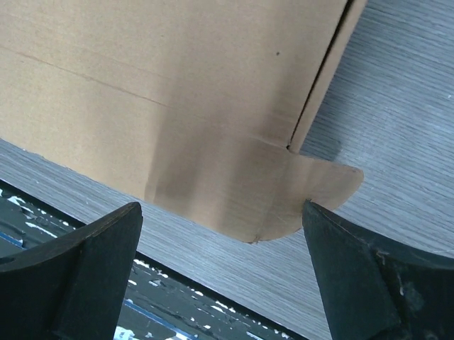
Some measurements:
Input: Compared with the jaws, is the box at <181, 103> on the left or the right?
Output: Left, no doubt.
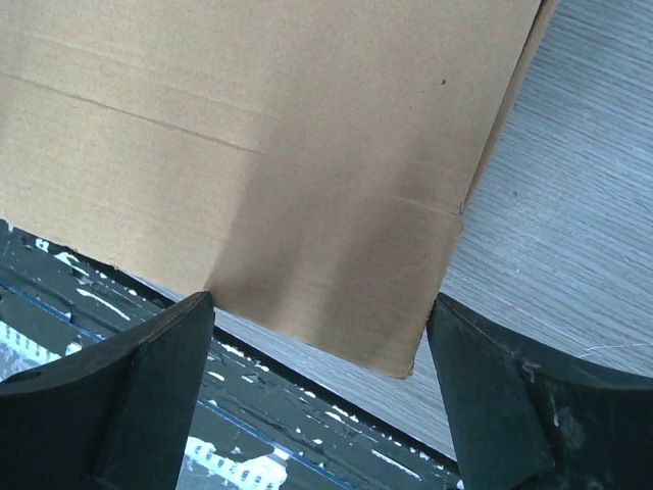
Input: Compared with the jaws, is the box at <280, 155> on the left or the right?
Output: Left, no doubt.
